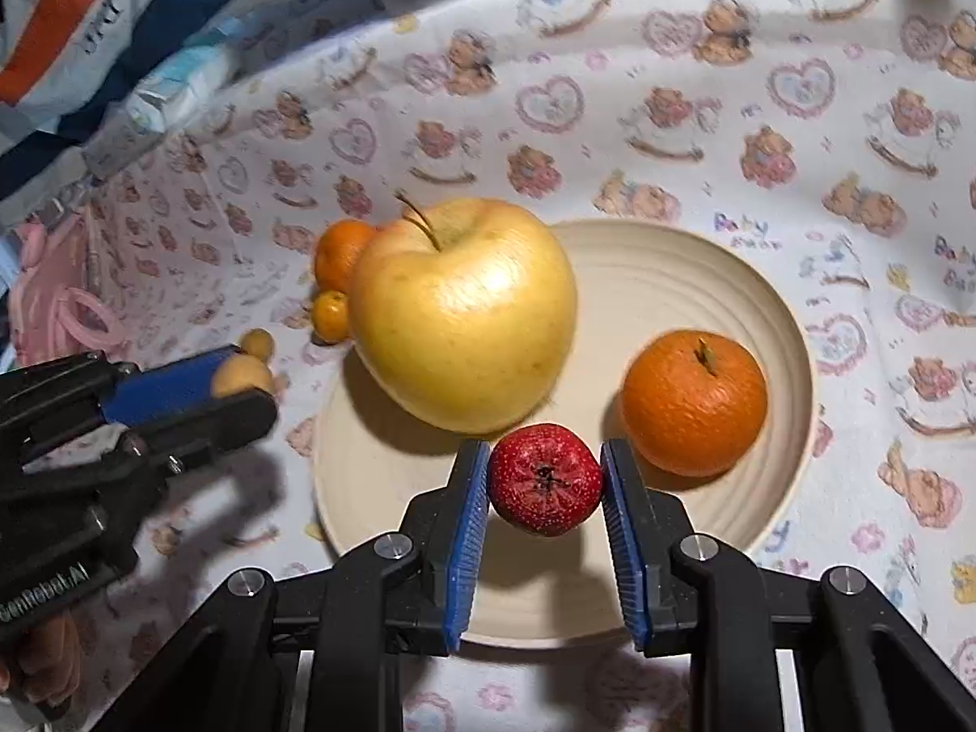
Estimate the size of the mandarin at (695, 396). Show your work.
True size ≈ 4.6 cm
Opposite edges: (670, 471), (716, 334)
Apparent size = sqrt((716 - 670)^2 + (471 - 334)^2) = 145 px
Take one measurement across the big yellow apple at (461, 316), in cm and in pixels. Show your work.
True size ≈ 7.9 cm
Opposite edges: (350, 316), (576, 316)
Apparent size = 576 - 350 = 226 px
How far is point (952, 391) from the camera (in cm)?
15.8
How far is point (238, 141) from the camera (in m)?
0.30
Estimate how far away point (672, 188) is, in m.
0.26
